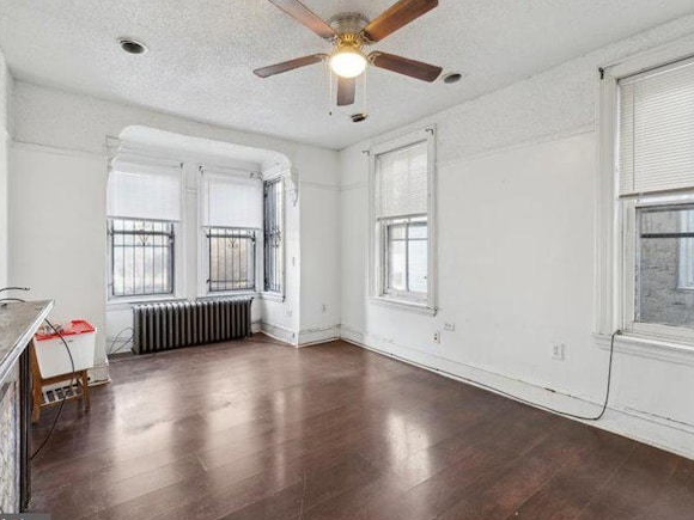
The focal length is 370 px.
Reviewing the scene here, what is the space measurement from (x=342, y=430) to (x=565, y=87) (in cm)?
316

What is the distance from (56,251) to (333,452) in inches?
122

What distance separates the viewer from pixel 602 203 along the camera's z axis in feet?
8.98

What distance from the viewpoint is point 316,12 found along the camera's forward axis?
7.49ft

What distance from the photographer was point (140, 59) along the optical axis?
2.82 meters

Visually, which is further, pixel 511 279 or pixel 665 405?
pixel 511 279

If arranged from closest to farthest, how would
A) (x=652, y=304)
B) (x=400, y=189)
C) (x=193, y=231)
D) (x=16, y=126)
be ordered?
(x=652, y=304), (x=16, y=126), (x=400, y=189), (x=193, y=231)

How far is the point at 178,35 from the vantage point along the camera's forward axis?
251 centimetres

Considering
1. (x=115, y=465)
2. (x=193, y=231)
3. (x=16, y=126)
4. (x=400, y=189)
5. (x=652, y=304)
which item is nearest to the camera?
(x=115, y=465)

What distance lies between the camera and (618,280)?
8.97 ft

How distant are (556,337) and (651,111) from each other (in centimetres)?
177

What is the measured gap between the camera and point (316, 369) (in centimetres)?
403

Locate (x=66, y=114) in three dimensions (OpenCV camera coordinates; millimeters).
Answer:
(-2639, -1374, 3403)

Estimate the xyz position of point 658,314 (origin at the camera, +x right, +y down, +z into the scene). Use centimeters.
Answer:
(219, 39, 264)

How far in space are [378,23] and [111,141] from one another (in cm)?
303

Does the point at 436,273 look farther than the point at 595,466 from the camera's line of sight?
Yes

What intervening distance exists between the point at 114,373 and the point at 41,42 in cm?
303

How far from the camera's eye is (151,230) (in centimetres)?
501

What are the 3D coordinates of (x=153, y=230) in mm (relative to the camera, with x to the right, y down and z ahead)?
(-2666, -415, 5022)

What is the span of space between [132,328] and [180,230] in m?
1.44

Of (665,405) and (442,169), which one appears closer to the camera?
(665,405)

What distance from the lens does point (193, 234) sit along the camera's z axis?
5.26m

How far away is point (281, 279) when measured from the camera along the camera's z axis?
539 cm
